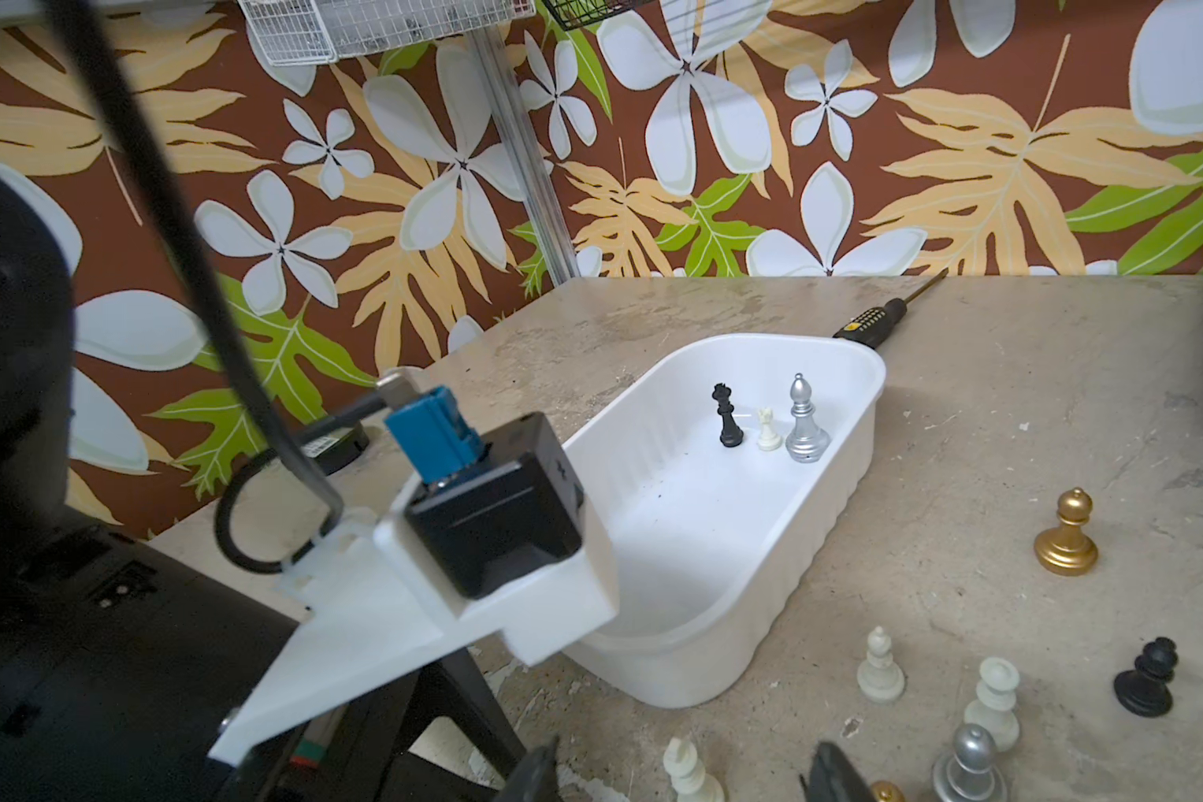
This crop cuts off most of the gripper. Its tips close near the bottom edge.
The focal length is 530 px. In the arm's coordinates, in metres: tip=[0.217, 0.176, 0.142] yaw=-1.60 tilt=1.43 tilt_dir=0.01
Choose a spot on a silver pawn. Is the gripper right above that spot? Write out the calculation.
Silver pawn: pixel (968, 779)
Spot straight below the gripper: below the image
Error right in the image ≈ 0.074 m
Error up in the image ≈ 0.047 m
Image right, in the arm's axes = (cos(yaw), sin(yaw)) = (cos(-1.60), sin(-1.60)) = (-0.029, -1.000)
Image up, in the arm's axes = (-sin(yaw), cos(yaw)) = (1.000, -0.029)
Move = error right * image right + error up * image up = 0.074 * (-0.029, -1.000) + 0.047 * (1.000, -0.029) = (0.045, -0.075) m
New position = tip + move = (0.217, 0.176) + (0.045, -0.075) = (0.262, 0.101) m
Length of the move = sqrt(0.045^2 + (-0.075)^2) = 0.087 m
Lined up (within 0.02 m)? 0.087 >= 0.02, so no
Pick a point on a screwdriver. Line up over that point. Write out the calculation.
Screwdriver: pixel (879, 323)
Spot straight below the gripper: below the image
Error right in the image ≈ 0.142 m
Error up in the image ≈ 0.385 m
Image right, in the arm's axes = (cos(yaw), sin(yaw)) = (cos(-1.60), sin(-1.60)) = (-0.029, -1.000)
Image up, in the arm's axes = (-sin(yaw), cos(yaw)) = (1.000, -0.029)
Move = error right * image right + error up * image up = 0.142 * (-0.029, -1.000) + 0.385 * (1.000, -0.029) = (0.381, -0.153) m
New position = tip + move = (0.217, 0.176) + (0.381, -0.153) = (0.598, 0.023) m
Length of the move = sqrt(0.381^2 + (-0.153)^2) = 0.411 m
Lined up before moving (within 0.02 m)? 0.411 >= 0.02, so no
